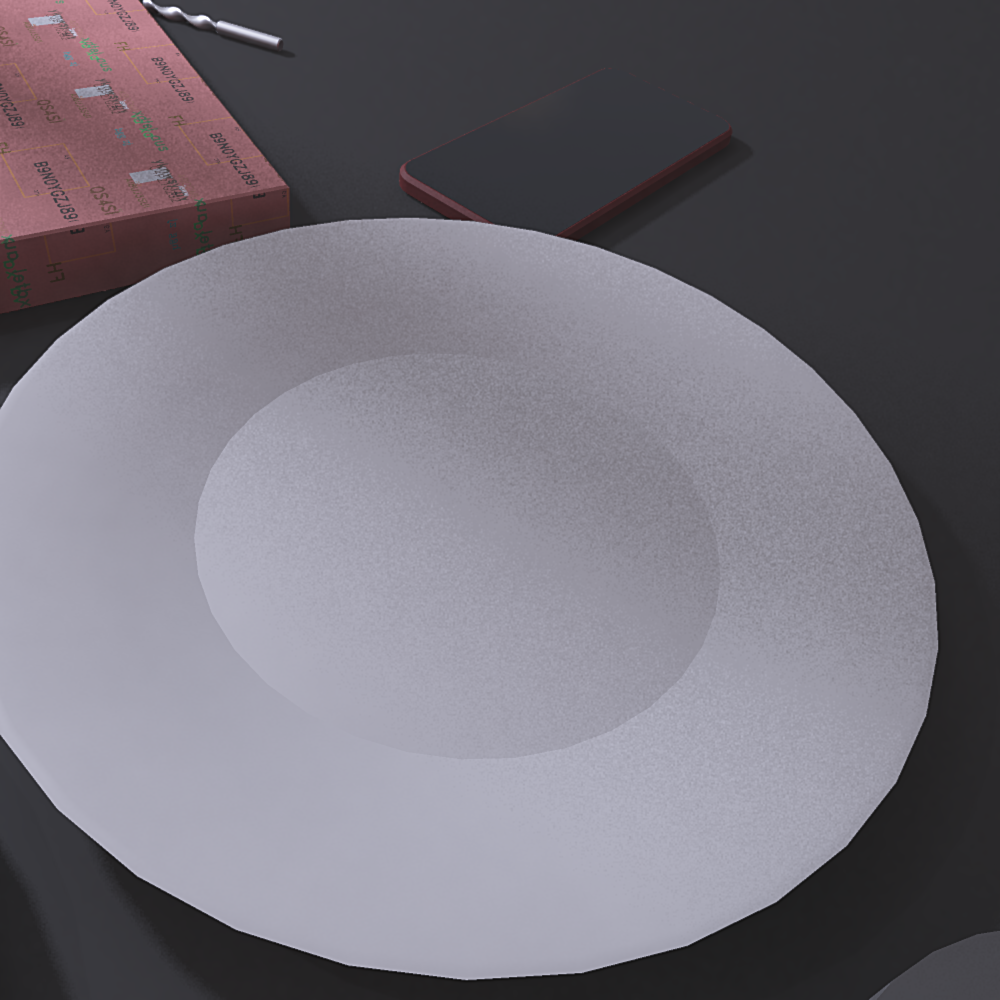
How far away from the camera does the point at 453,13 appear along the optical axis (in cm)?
51.8

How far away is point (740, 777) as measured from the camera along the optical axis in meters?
0.234

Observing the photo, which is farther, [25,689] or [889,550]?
[889,550]

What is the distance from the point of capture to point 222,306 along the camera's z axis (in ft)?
1.046

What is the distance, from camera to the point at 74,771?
0.684 ft

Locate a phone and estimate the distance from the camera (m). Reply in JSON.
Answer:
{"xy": [568, 157], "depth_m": 0.421}

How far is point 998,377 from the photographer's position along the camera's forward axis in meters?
0.372

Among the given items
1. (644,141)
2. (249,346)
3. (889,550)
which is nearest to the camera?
(889,550)

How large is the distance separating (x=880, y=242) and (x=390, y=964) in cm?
35.0

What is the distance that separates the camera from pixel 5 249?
310 mm

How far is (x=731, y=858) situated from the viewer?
0.216 meters

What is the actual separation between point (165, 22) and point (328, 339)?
242 mm

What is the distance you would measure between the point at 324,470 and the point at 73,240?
113 mm

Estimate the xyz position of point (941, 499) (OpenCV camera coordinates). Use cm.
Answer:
(13.9, 0.0, 32.5)

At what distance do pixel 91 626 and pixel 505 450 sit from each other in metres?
0.126

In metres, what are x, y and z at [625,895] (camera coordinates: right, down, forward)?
(0.025, 0.080, 0.208)

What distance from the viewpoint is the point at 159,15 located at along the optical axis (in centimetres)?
47.5

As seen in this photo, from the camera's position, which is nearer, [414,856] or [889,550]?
[414,856]
